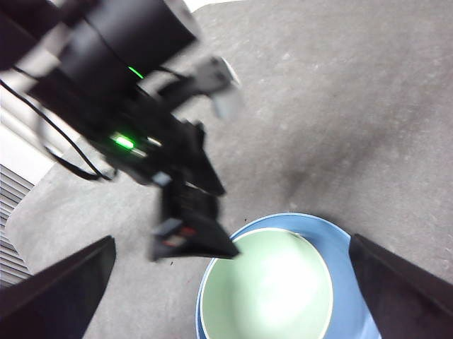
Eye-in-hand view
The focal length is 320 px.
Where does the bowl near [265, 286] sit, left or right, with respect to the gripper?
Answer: Right.
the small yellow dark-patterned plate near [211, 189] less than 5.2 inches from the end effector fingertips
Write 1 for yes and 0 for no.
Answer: No small yellow dark-patterned plate in this image.
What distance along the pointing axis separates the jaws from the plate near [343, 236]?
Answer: 7.4 inches.
